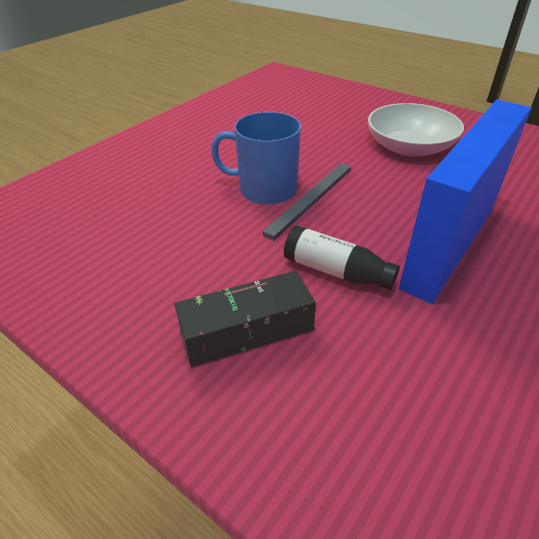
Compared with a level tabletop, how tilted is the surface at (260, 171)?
About 89°.
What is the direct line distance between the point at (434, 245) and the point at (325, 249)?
About 121 mm.
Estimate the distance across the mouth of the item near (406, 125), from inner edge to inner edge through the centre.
About 151 mm.
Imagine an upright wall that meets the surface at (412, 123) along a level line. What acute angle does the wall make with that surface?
About 50°.
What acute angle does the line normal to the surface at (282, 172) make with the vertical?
About 89°.
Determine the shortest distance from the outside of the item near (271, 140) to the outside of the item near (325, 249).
About 102 mm.
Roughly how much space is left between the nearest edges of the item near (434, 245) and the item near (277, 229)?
About 173 mm.
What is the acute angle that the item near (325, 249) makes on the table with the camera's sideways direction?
About 30°.
